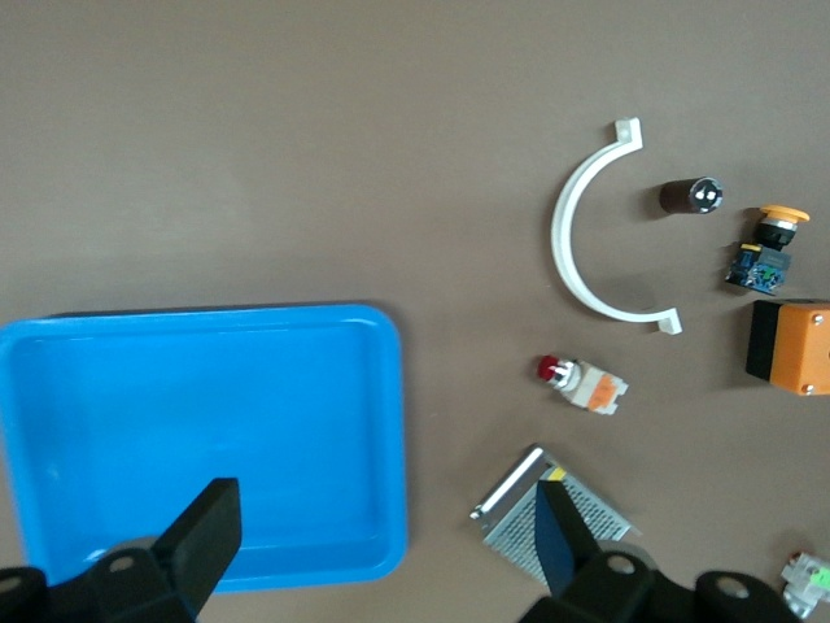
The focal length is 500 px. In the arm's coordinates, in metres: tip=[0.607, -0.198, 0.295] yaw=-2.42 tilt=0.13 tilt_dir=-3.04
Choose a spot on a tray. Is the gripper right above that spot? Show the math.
Tray: at (127, 409)
Spot straight below the gripper: (374, 340)
Gap right in the image ≈ -0.222 m
Gap up in the image ≈ -0.060 m
Image right, in the arm's axes = (cos(yaw), sin(yaw)) = (cos(-2.42), sin(-2.42)) = (-0.751, -0.661)
Image up, in the arm's axes = (-sin(yaw), cos(yaw)) = (0.661, -0.751)
Move = gap right × image right + gap up × image up = -0.222 × (-0.751, -0.661) + (-0.060) × (0.661, -0.751) = (0.127, 0.192) m
Goal = tip + move = (0.607, -0.198) + (0.127, 0.192) = (0.734, -0.006) m
Length of the move = √(0.127² + 0.192²) = 0.230 m
Lined up (within 0.02 m)? 0.230 ≥ 0.02, so no
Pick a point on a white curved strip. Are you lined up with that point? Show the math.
White curved strip: at (629, 136)
Spot straight below the gripper: (374, 340)
Gap right in the image ≈ 0.221 m
Gap up in the image ≈ 0.166 m
Image right, in the arm's axes = (cos(yaw), sin(yaw)) = (cos(-2.42), sin(-2.42)) = (-0.751, -0.661)
Image up, in the arm's axes = (-sin(yaw), cos(yaw)) = (0.661, -0.751)
Move = gap right × image right + gap up × image up = 0.221 × (-0.751, -0.661) + 0.166 × (0.661, -0.751) = (-0.056, -0.271) m
Goal = tip + move = (0.607, -0.198) + (-0.056, -0.271) = (0.551, -0.469) m
Length of the move = √((-0.056)² + (-0.271)²) = 0.277 m
Lined up (within 0.02 m)? 0.277 ≥ 0.02, so no
